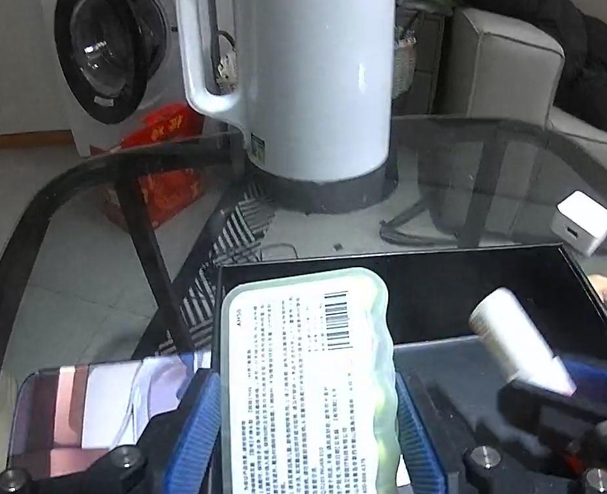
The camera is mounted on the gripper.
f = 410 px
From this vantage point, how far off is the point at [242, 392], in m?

~0.108 m

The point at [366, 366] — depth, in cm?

~10.4 cm

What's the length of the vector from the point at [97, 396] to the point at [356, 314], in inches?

~6.8 in

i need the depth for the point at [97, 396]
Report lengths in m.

~0.200 m

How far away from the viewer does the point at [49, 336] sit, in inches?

~9.7 in

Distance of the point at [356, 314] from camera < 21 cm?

Yes

